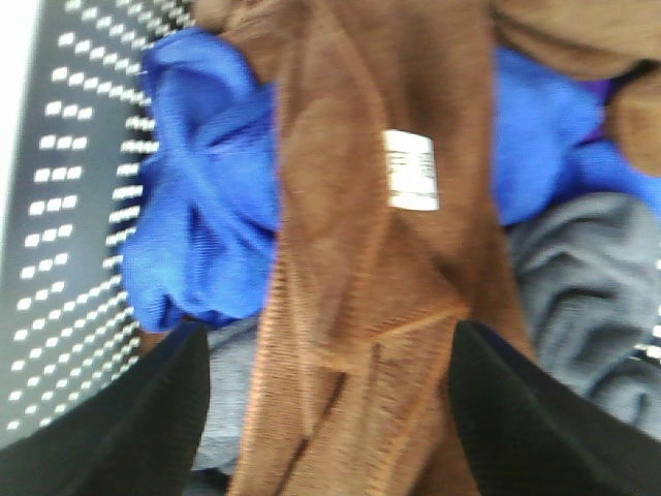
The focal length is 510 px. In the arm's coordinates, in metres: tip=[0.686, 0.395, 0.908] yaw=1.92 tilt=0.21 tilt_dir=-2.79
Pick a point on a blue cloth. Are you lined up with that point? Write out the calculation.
Blue cloth: at (201, 228)
Going straight down, the gripper lands at: (326, 318)
Gap right in the picture ~ -0.052 m
Gap up in the picture ~ 0.014 m
Picture right, in the arm's axes = (cos(yaw), sin(yaw)) = (cos(1.92), sin(1.92)) = (-0.342, 0.940)
Picture up, in the arm's axes = (-sin(yaw), cos(yaw)) = (-0.940, -0.342)
Move = gap right * picture right + gap up * picture up = -0.052 * (-0.342, 0.940) + 0.014 * (-0.940, -0.342) = (0.005, -0.054) m
Goal = tip + move = (0.686, 0.395) + (0.005, -0.054) = (0.691, 0.341) m
Length of the move = sqrt(0.005**2 + (-0.054)**2) = 0.054 m
Lined up (within 0.02 m)? 0.054 >= 0.02, so no
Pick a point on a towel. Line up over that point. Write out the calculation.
Towel: at (350, 269)
Going straight down, the gripper lands at: (326, 318)
Gap right in the picture ~ 0.006 m
Gap up in the picture ~ 0.015 m
Picture right, in the arm's axes = (cos(yaw), sin(yaw)) = (cos(1.92), sin(1.92)) = (-0.342, 0.940)
Picture up, in the arm's axes = (-sin(yaw), cos(yaw)) = (-0.940, -0.342)
Move = gap right * picture right + gap up * picture up = 0.006 * (-0.342, 0.940) + 0.015 * (-0.940, -0.342) = (-0.016, 0.001) m
Goal = tip + move = (0.686, 0.395) + (-0.016, 0.001) = (0.670, 0.396) m
Length of the move = sqrt((-0.016)**2 + 0.001**2) = 0.016 m
Lined up already (within 0.02 m)? 0.016 < 0.02, so yes
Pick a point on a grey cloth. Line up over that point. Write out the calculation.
Grey cloth: at (589, 280)
Going straight down, the gripper lands at: (326, 318)
Gap right in the picture ~ 0.116 m
Gap up in the picture ~ -0.006 m (measured in the arm's xy plane; from this camera angle, the point appears above the landing spot)
Picture right, in the arm's axes = (cos(yaw), sin(yaw)) = (cos(1.92), sin(1.92)) = (-0.342, 0.940)
Picture up, in the arm's axes = (-sin(yaw), cos(yaw)) = (-0.940, -0.342)
Move = gap right * picture right + gap up * picture up = 0.116 * (-0.342, 0.940) + (-0.006) * (-0.940, -0.342) = (-0.034, 0.111) m
Goal = tip + move = (0.686, 0.395) + (-0.034, 0.111) = (0.652, 0.506) m
Length of the move = sqrt((-0.034)**2 + 0.111**2) = 0.116 m
Lined up already (within 0.02 m)? 0.116 >= 0.02, so no
